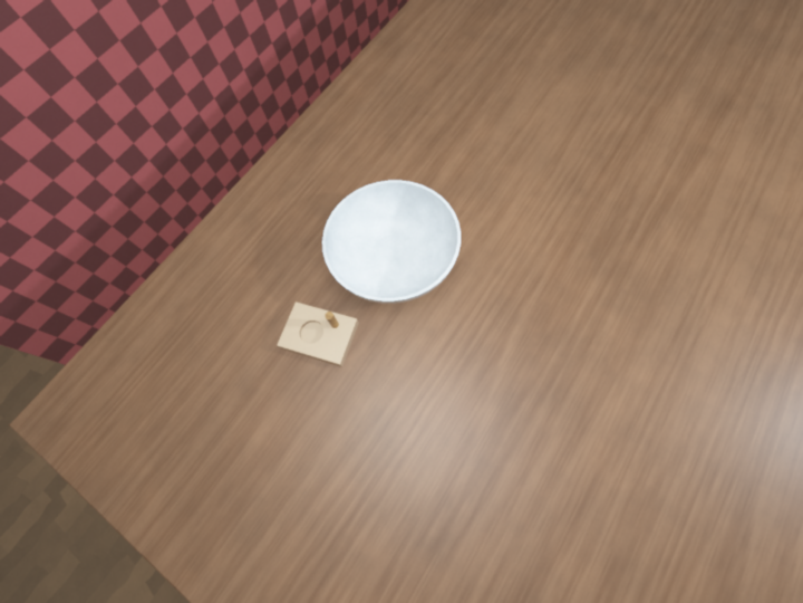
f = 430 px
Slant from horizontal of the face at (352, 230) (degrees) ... 45
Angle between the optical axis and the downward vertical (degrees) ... 23
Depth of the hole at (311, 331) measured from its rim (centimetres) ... 0.5
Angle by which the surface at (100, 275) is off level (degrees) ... 90
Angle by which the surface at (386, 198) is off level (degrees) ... 61
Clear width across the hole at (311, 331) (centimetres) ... 2.7
